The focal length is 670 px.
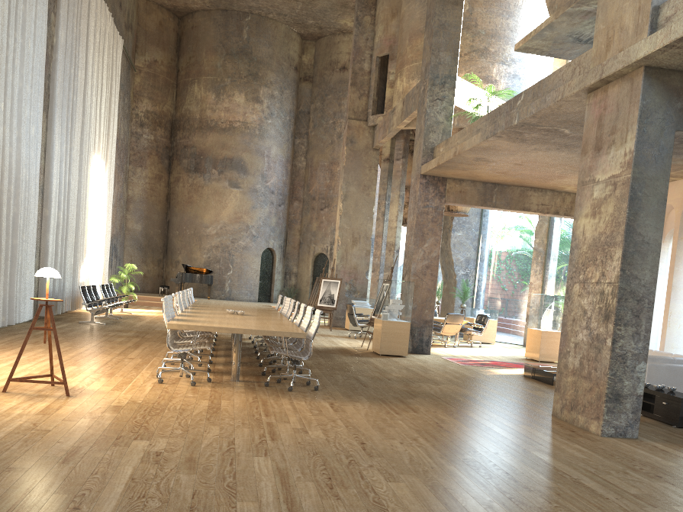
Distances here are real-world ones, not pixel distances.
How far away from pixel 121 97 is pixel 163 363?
58.7 feet

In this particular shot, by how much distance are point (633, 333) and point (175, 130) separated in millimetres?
24459

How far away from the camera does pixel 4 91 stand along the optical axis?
39.7 ft

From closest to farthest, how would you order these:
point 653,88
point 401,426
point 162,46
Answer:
point 401,426
point 653,88
point 162,46

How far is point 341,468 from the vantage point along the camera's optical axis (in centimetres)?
486

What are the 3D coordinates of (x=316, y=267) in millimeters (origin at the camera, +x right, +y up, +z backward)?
(-1069, -507, -28757)

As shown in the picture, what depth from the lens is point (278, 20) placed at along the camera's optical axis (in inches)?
1107

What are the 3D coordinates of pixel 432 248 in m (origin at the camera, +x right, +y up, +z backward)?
(1.97, 0.16, -14.62)

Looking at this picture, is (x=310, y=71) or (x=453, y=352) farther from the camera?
(x=310, y=71)

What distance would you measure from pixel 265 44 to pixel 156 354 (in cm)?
1973

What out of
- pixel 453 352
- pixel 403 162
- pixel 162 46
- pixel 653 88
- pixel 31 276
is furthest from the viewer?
pixel 162 46

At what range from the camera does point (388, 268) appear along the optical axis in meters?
20.7

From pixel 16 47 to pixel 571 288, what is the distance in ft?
34.3

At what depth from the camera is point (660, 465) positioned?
580 cm

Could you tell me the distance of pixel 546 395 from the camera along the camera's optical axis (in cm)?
965

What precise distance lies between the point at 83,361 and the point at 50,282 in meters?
6.90

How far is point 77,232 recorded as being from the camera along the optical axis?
17.8 metres

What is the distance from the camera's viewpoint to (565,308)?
800 centimetres

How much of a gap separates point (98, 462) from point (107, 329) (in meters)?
10.2

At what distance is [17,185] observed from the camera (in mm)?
12770

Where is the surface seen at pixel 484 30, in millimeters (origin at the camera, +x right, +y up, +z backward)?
(3641, 5695, -17823)

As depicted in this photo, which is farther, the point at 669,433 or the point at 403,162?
the point at 403,162

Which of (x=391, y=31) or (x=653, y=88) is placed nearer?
(x=653, y=88)
